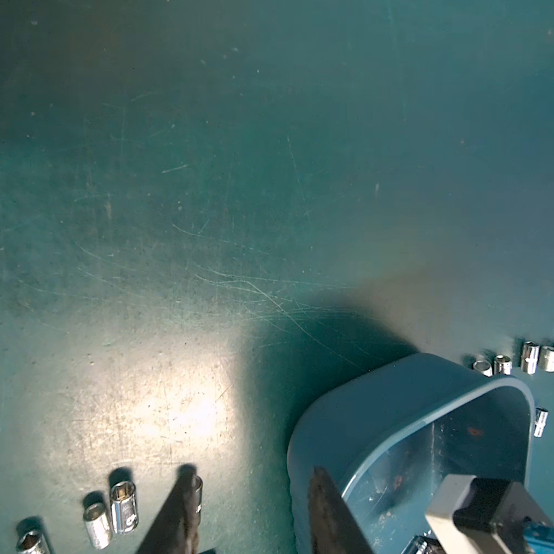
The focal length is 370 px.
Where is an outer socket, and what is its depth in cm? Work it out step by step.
Location: (122, 493)
Edge pixels: (120, 481), (126, 533)
Size in pixels = √((126 - 120)² + (533 - 481)²) = 52 px
True size ≈ 3.0 cm
Depth = focal length × true size / size in pixels = 370 × 3.0 / 52 = 21.3 cm
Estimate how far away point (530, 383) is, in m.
0.356
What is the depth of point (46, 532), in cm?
19.0
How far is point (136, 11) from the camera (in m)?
0.153
